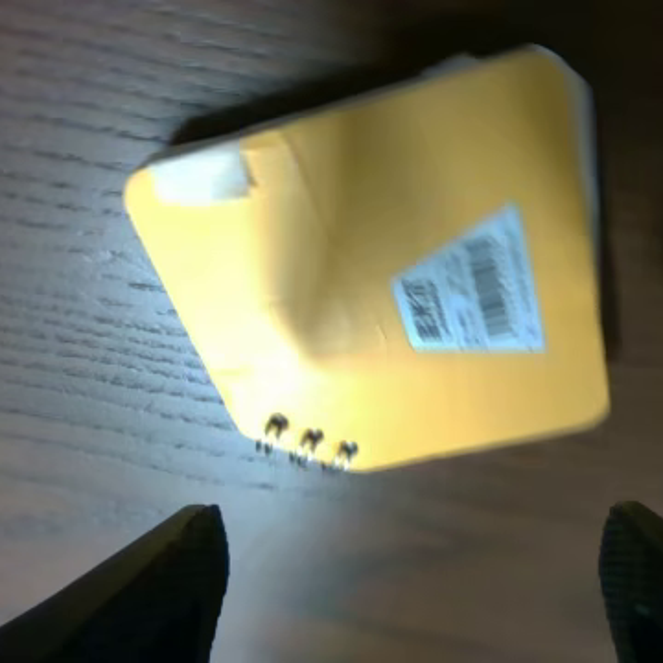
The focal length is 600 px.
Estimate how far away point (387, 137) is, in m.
0.097
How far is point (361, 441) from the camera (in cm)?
13.2
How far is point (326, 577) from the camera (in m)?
0.181
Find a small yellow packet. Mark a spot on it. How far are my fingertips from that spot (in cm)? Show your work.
Where the fingertips would meet: at (409, 548), depth ≈ 9.5 cm
Small yellow packet: at (378, 258), depth ≈ 10.7 cm
Forward = object depth − fingertip depth = 10.7 − 9.5 = 1.2 cm
Right of the fingertips ≈ -0.6 cm
Down from the fingertips ≈ -4.7 cm
Straight-line distance = √(forward² + right² + down²) = √(1.2² + (-0.6)² + (-4.7)²) = 4.9 cm
